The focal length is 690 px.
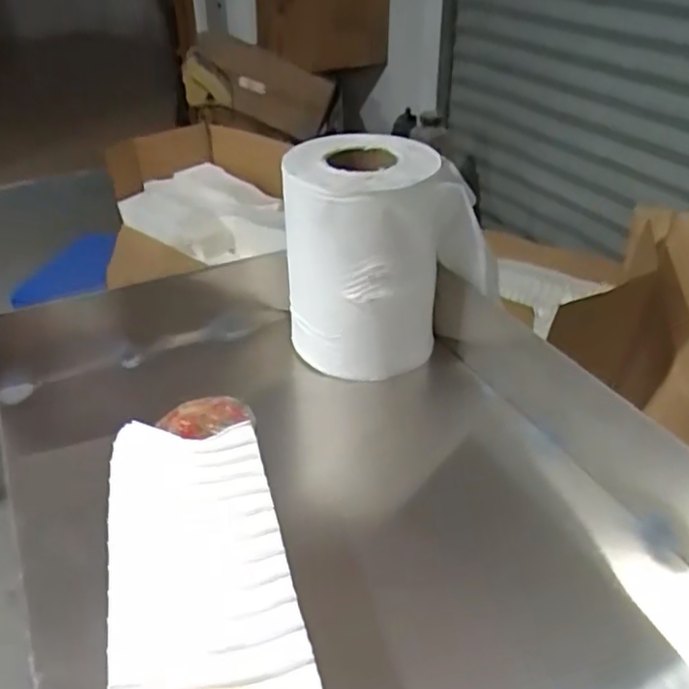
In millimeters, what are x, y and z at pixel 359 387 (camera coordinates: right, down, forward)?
(17, 50, 799)

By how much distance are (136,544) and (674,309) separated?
1406 mm

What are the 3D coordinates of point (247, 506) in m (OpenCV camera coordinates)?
(-0.067, 0.112, 0.477)

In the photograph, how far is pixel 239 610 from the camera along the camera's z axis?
406mm

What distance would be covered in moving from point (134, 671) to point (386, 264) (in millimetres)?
443

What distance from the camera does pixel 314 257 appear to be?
0.73 metres

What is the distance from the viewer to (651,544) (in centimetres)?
60.0

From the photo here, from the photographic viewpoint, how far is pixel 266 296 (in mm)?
907

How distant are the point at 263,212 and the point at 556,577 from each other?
1.56m

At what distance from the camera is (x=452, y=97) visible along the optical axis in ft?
7.70

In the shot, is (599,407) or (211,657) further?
(599,407)

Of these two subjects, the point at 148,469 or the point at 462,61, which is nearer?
the point at 148,469

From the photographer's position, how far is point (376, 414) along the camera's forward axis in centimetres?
82.0

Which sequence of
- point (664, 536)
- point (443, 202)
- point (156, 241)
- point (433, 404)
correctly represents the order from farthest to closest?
point (156, 241) → point (433, 404) → point (443, 202) → point (664, 536)

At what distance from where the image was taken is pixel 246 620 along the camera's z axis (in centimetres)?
40.1

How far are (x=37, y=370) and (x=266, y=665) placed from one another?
50.7 cm

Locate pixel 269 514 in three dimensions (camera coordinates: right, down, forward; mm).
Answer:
(-51, 116, 472)

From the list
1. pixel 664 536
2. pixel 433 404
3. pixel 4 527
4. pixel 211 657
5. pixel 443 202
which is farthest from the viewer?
pixel 4 527

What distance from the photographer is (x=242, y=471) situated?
19.91 inches

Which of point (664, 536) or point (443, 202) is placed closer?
point (664, 536)

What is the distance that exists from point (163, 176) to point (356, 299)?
1927 mm

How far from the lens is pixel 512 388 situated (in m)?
0.78

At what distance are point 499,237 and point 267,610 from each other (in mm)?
1613
